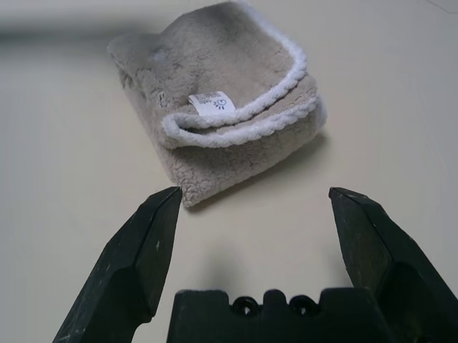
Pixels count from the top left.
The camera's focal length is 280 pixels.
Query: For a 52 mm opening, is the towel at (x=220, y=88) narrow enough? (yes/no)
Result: No.
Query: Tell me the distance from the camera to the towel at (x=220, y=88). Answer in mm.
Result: Approximately 202 mm.
